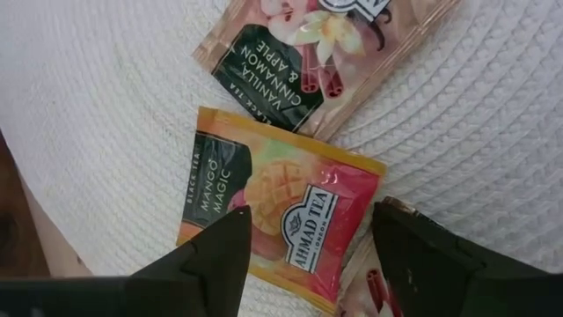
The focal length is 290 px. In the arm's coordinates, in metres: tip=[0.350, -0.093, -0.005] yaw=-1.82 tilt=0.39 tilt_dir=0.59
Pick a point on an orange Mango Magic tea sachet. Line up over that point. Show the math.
Orange Mango Magic tea sachet: pixel (290, 211)
Spot straight below the gripper: (310, 210)
Gap right in the picture: about -0.006 m
Gap up in the picture: about 0.000 m
Picture right, in the arm's axes = (cos(yaw), sin(yaw)) = (cos(-1.82), sin(-1.82)) = (-0.247, -0.969)
Picture up, in the arm's axes = (-sin(yaw), cos(yaw)) = (0.969, -0.247)
Move = gap right * picture right + gap up * picture up = -0.006 * (-0.247, -0.969) + 0.000 * (0.969, -0.247) = (0.001, 0.006) m
Goal = tip + move = (0.350, -0.093) + (0.001, 0.006) = (0.351, -0.087) m
Distance to move = sqrt(0.001^2 + 0.006^2) = 0.006 m
Lined up to begin with (within 0.02 m)? 0.006 < 0.02, so yes
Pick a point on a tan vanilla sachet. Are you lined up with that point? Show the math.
Tan vanilla sachet: pixel (299, 61)
Spot straight below the gripper: (310, 210)
Gap right in the picture: about -0.004 m
Gap up in the picture: about 0.056 m
Picture right, in the arm's axes = (cos(yaw), sin(yaw)) = (cos(-1.82), sin(-1.82)) = (-0.247, -0.969)
Picture up, in the arm's axes = (-sin(yaw), cos(yaw)) = (0.969, -0.247)
Move = gap right * picture right + gap up * picture up = -0.004 * (-0.247, -0.969) + 0.056 * (0.969, -0.247) = (0.055, -0.010) m
Goal = tip + move = (0.350, -0.093) + (0.055, -0.010) = (0.405, -0.103) m
Distance to move = sqrt(0.055^2 + (-0.010)^2) = 0.056 m
Lined up (within 0.02 m)? 0.056 >= 0.02, so no
